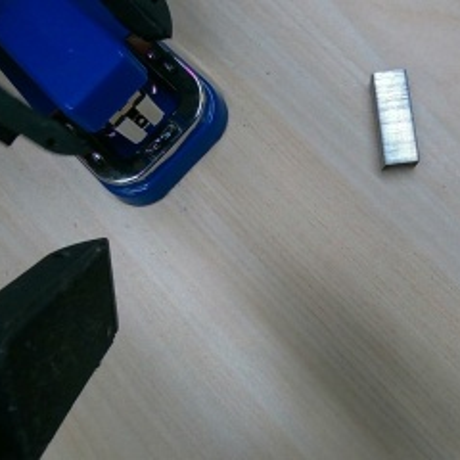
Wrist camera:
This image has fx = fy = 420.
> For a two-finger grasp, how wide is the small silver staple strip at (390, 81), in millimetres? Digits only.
12
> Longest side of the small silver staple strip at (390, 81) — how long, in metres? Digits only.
0.035
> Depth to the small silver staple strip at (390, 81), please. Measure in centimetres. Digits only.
15.3
